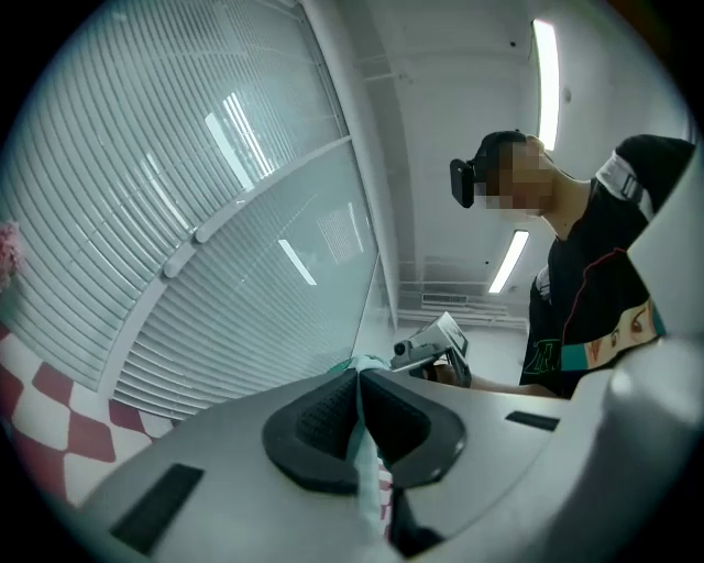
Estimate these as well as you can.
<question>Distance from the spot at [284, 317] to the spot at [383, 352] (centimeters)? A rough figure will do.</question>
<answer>188 centimeters</answer>
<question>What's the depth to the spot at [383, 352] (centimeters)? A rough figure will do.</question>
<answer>213 centimeters</answer>
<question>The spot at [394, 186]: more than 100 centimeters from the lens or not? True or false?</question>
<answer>True</answer>
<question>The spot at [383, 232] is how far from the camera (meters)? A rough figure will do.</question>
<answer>1.73 meters</answer>
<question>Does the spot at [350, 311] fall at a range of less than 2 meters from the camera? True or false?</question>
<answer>True</answer>
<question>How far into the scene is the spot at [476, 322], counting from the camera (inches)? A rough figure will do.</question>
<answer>107 inches</answer>
